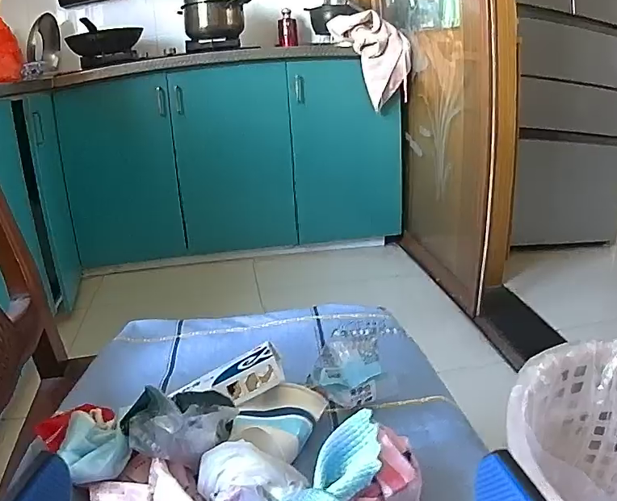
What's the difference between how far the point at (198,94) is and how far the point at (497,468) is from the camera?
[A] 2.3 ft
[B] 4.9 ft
B
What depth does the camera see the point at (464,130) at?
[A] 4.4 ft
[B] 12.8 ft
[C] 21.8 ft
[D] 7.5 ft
A
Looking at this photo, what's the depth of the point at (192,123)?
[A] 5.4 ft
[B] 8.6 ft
A
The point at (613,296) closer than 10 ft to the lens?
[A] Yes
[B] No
A
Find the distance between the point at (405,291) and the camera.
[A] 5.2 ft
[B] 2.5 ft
A
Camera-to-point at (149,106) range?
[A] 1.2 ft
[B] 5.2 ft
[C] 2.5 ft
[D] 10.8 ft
B
